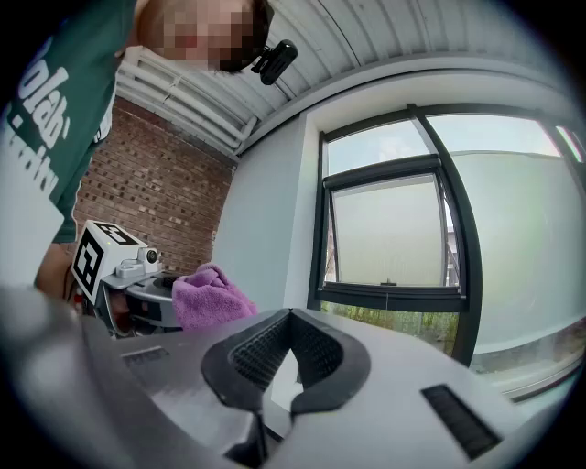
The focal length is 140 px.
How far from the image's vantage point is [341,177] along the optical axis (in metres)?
0.975

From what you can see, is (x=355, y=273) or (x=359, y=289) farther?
(x=355, y=273)

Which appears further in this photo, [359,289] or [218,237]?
[218,237]

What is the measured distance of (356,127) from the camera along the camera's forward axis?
110.3 centimetres

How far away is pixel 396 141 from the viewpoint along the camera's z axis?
85.9 cm

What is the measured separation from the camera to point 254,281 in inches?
32.80

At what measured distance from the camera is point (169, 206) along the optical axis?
105.5 cm

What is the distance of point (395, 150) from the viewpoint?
0.858 metres

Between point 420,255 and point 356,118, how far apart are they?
4.540 ft

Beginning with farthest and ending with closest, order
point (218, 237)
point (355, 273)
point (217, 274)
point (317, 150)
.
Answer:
point (218, 237)
point (317, 150)
point (355, 273)
point (217, 274)

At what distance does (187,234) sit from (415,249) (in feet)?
6.298

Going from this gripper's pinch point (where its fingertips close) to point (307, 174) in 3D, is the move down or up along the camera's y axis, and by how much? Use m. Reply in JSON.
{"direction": "up", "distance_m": 0.517}

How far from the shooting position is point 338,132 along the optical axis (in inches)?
47.90

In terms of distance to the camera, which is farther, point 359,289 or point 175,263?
point 175,263

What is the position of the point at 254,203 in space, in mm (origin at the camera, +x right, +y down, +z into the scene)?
(-330, -293, 1104)

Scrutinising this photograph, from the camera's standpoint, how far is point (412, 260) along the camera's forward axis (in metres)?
0.741

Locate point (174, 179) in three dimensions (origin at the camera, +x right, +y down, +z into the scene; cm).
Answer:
(-120.4, -60.7, 107.8)

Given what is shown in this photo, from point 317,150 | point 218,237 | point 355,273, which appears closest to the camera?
point 355,273

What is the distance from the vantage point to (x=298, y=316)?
96 mm

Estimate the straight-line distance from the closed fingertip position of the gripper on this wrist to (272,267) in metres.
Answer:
0.685

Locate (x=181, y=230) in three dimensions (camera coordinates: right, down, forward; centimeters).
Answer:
(-110.2, -8.7, 114.6)

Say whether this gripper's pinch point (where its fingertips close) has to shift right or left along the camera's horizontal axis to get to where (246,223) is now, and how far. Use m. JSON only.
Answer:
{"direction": "left", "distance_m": 0.373}

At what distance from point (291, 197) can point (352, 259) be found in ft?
2.081

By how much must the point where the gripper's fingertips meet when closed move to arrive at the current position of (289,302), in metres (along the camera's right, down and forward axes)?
(-0.015, 0.285, 0.592)

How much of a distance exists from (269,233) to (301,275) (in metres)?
0.329

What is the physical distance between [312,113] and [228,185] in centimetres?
125.5

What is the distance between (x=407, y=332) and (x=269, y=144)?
1980 mm
